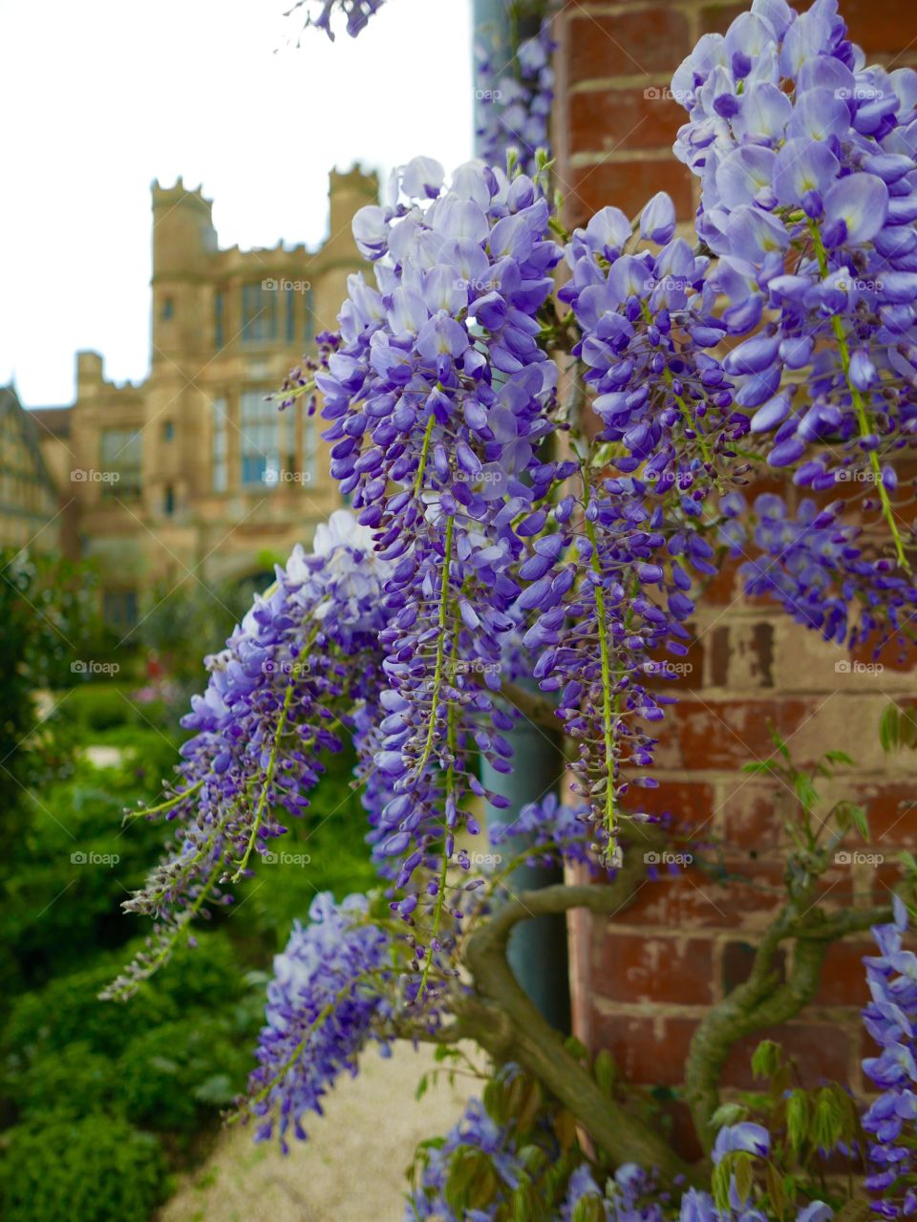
**Question:** Which object lies further away from the lens, the hanging wisteria raceme at (443, 476) or the tree branch at (543, 1035)?
**Answer:** The tree branch

**Question:** Which object lies further away from the lens, the spot at (816, 558) or the spot at (821, 108)?
**Answer:** The spot at (816, 558)

**Question:** How far is the tree branch at (543, 1035) away from the hanging wisteria raceme at (443, 476)? [m]
**Answer:** 0.491 m

**Question:** Estimate the camera's range to the spot at (412, 1021). [m]
**Answer:** 0.887 m

**Question:** Tell me if the spot at (689, 910) is nearer to the camera than 1.9 m. (yes/no)
**Answer:** Yes

**Question:** What's the spatial distance between the spot at (689, 910) and the spot at (821, 108)? [m]
**Answer:** 0.601 m

